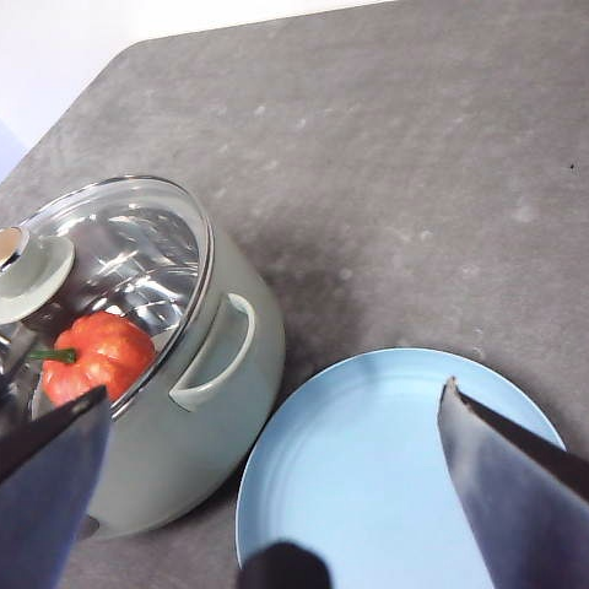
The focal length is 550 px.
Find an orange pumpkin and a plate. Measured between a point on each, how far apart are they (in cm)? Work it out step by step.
Orange pumpkin: pixel (101, 349), depth ~ 38.1 cm
Plate: pixel (400, 479), depth ~ 34.9 cm
Offset in the image plane ~ 21.4 cm
Depth offset = 38.1 - 34.9 = 3.2 cm
Distance = sqrt(offset in the image plane**2 + depth offset**2) = sqrt(21.4**2 + 3.2**2) = 21.6 cm
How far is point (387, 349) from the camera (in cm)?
40.9
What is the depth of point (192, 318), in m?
0.319
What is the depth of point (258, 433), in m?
0.382
